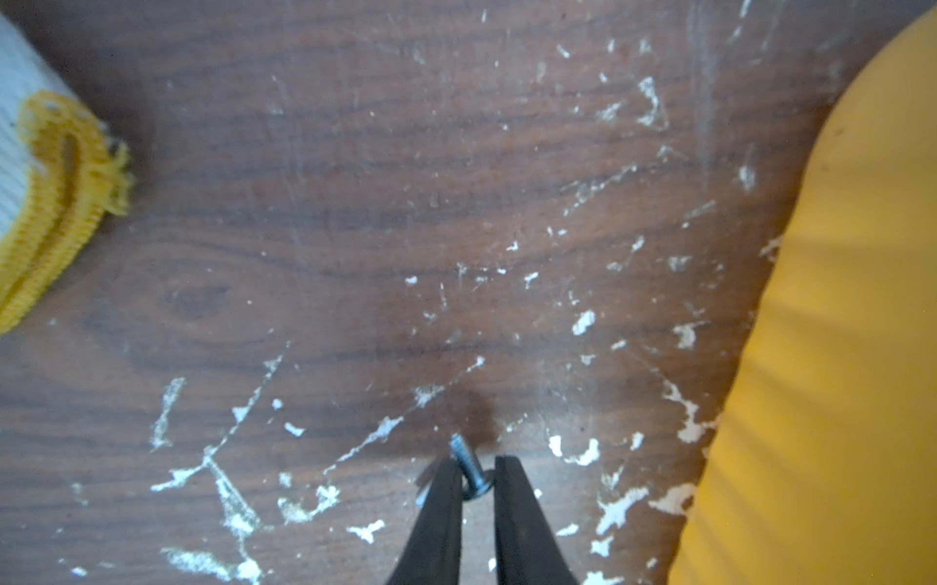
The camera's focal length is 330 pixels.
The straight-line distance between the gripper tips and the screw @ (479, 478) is 0.3 centimeters.
